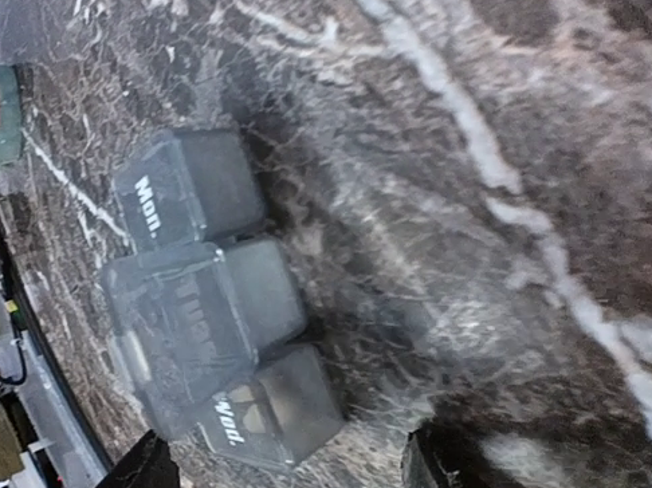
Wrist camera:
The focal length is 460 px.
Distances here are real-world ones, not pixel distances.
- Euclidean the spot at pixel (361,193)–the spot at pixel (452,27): 38 millimeters
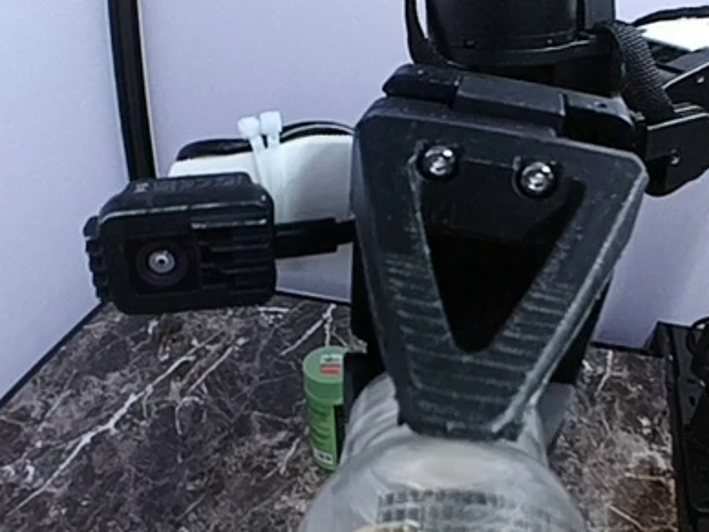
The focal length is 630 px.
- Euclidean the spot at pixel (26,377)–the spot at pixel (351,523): 733 millimeters
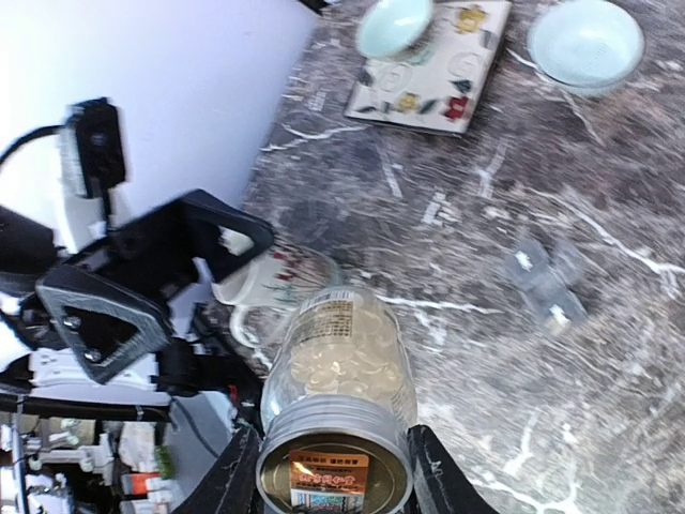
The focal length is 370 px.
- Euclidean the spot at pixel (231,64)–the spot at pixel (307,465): 735 millimeters
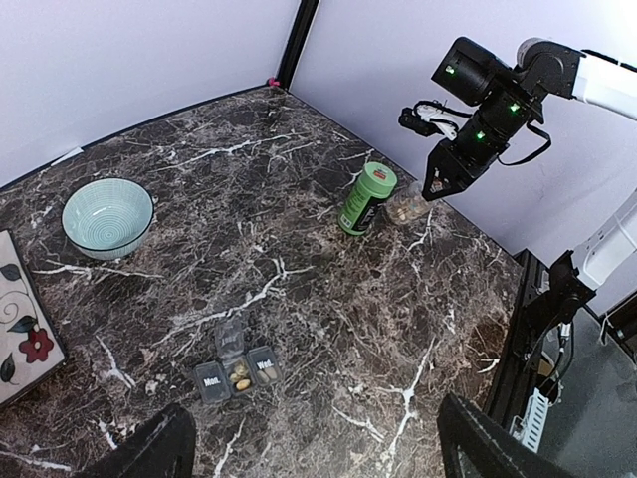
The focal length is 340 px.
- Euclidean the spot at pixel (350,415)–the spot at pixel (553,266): 405 millimeters
